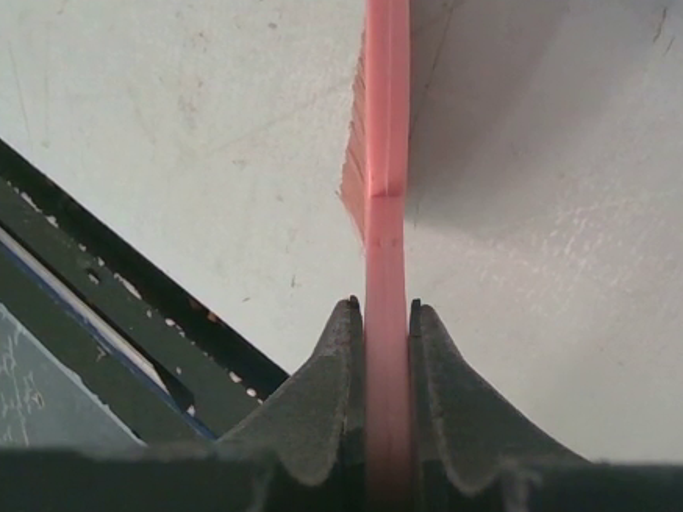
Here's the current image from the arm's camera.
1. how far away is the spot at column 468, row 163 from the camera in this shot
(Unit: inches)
9.7 inches
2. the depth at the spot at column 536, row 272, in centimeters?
24.6 centimeters
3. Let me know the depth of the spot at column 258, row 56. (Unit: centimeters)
29.0 centimeters
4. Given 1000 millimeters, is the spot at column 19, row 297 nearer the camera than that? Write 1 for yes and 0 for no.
1
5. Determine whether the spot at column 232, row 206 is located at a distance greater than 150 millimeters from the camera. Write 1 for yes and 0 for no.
1
